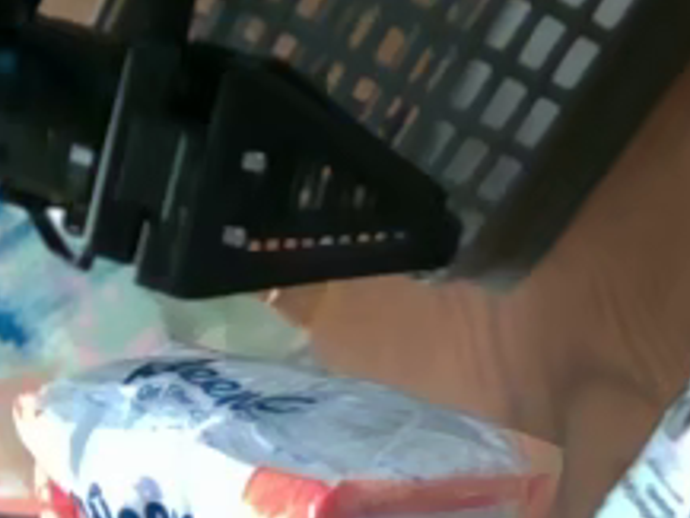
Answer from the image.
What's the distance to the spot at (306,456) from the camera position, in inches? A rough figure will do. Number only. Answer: 3
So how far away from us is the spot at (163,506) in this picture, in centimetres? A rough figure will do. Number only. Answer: 9
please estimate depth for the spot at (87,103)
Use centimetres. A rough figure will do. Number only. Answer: 30
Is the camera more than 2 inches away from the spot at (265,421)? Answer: Yes
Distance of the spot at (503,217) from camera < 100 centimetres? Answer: Yes
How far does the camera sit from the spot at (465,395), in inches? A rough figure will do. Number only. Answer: 24
